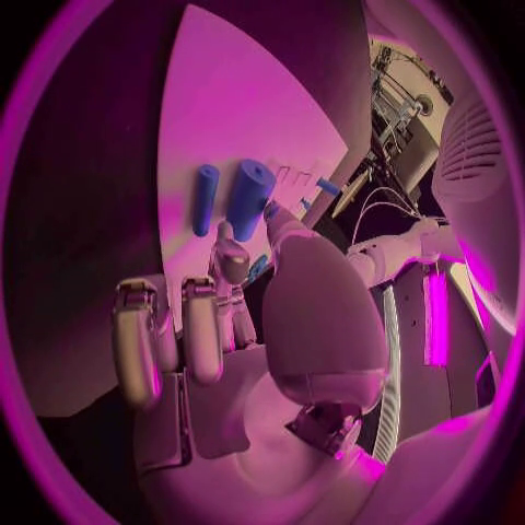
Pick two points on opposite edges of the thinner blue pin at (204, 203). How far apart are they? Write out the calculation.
Physical size ≈ 5.0 cm
Edge pixels: (200, 236), (209, 164)
Size in the image = sqrt((209 - 200)^2 + (236 - 164)^2) = 73 px
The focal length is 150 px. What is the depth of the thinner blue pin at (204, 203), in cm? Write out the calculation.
Distance = focal length * physical size / size in the image = 150 * 5.0 / 73 = 10.3 cm
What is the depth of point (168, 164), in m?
0.07
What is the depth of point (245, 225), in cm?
13.9
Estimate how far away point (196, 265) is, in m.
0.18
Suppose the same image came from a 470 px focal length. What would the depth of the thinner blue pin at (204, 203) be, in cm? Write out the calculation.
Distance = focal length * physical size / size in the image = 470 * 5.0 / 73 = 32.2 cm
